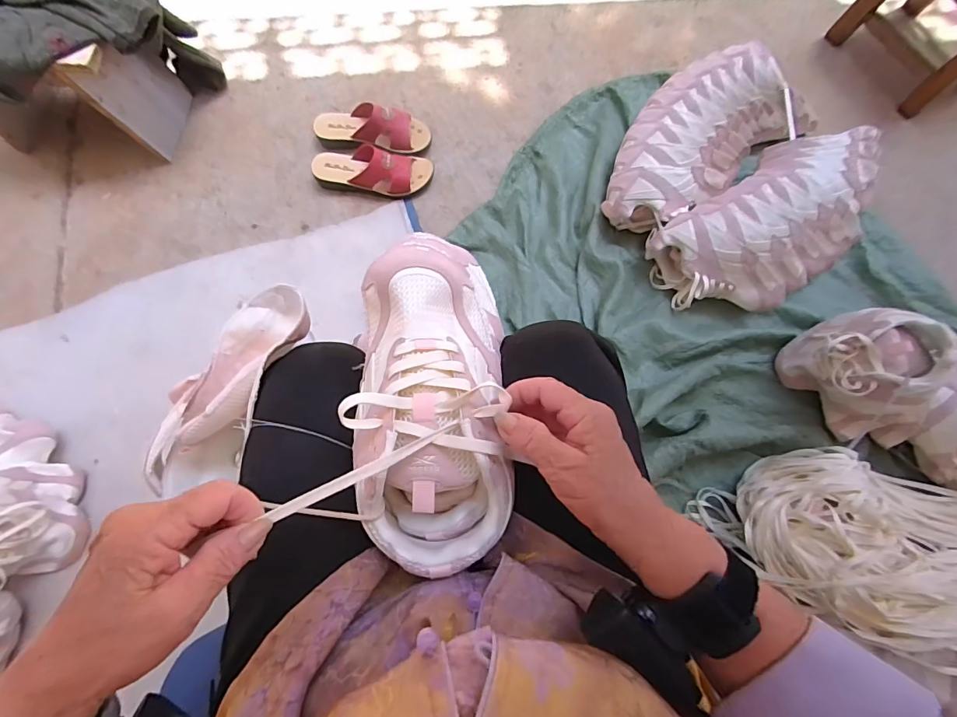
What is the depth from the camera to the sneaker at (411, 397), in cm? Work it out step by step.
Edges: (414, 233), (438, 578)
Actual size parallel to the image plane ≈ 27.4 cm
Size in pixels = √((438 − 414)² + (578 − 233)²) = 346 px
Focal length ≈ 440 px
Depth = focal length × actual size ÷ size in pixels = 440 × 27.4 ÷ 346 = 34.8 cm
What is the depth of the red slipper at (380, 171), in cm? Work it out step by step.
Edges: (313, 158), (431, 180)
Actual size parallel to the image plane ≈ 23.2 cm
Size in pixels = √((431 − 313)² + (180 − 158)²) = 120 px
Depth = focal length × actual size ÷ size in pixels = 440 × 23.2 ÷ 120 = 85.1 cm
